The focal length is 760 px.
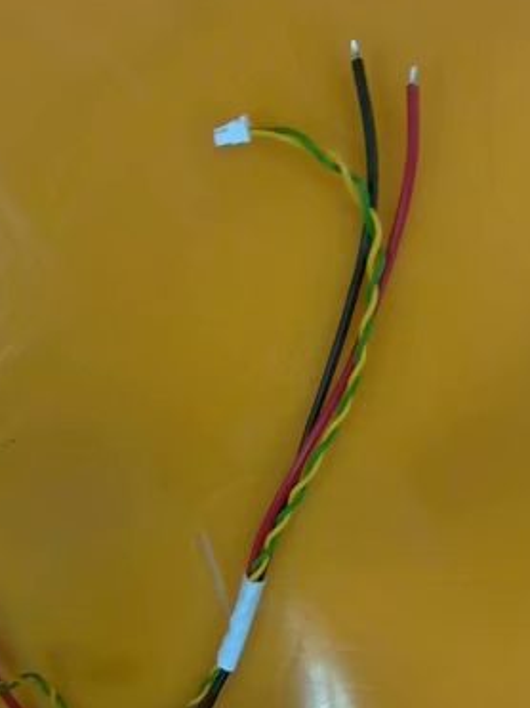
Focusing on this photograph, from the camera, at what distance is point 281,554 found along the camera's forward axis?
156mm

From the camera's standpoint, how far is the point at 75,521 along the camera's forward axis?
0.510 ft

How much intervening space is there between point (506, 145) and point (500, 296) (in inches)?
1.03

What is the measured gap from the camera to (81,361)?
0.144 meters

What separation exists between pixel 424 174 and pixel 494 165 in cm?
1.2

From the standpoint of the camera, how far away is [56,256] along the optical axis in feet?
0.454

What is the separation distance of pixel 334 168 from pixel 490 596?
0.095m

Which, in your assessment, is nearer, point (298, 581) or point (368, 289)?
point (368, 289)

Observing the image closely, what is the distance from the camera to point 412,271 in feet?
0.446

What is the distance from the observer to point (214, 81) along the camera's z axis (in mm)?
128

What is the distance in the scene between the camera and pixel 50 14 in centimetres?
12.6

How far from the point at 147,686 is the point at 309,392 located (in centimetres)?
8.1

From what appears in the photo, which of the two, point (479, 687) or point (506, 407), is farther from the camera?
point (479, 687)

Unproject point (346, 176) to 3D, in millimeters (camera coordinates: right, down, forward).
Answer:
(14, -30, 128)

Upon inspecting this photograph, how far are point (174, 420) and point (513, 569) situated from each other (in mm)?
78

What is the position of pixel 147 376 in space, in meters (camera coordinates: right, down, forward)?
(-0.022, 0.005, 0.145)

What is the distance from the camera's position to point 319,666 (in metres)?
0.165

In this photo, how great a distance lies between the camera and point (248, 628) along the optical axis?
160 millimetres

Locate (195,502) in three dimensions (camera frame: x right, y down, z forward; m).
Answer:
(-0.014, 0.030, 0.153)

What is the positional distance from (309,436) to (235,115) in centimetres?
5.9
